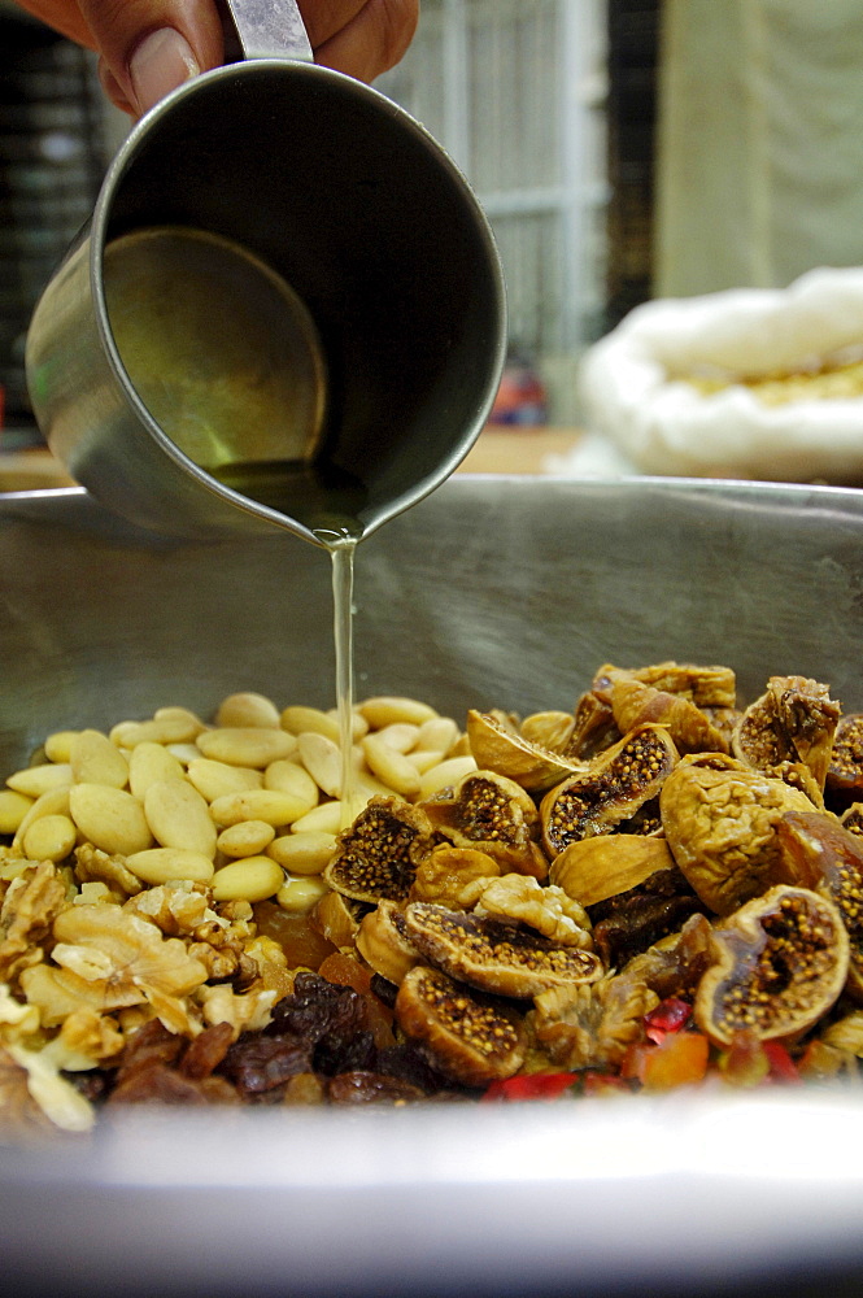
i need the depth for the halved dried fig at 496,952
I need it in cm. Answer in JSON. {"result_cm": 31.7}
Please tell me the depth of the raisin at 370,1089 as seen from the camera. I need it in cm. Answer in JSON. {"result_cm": 29.1}
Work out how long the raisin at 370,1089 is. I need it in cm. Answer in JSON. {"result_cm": 1.9}
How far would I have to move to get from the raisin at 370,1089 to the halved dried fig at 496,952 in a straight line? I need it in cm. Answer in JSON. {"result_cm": 4.2}
